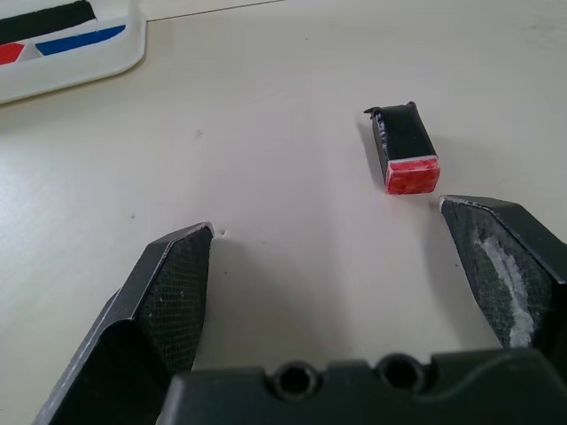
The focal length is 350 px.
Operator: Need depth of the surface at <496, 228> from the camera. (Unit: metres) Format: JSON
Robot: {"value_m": 0.072}
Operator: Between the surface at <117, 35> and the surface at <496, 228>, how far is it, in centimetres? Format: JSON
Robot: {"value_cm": 19.5}
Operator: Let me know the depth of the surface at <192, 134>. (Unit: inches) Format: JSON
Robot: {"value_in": 5.6}
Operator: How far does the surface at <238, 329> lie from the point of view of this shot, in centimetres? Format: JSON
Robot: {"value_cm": 9.2}
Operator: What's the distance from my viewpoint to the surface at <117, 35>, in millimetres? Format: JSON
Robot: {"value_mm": 181}
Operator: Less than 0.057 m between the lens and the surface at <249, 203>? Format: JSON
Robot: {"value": false}
